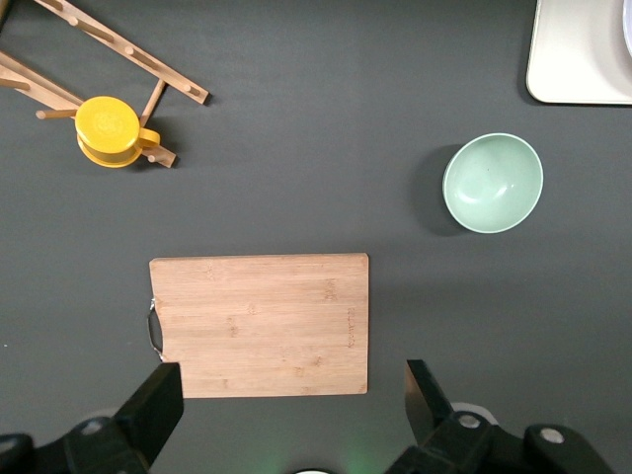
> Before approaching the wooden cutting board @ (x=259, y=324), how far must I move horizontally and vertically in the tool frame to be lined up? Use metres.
left by 0.084 m, down by 0.106 m
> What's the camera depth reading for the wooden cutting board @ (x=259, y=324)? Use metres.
roughly 0.600 m
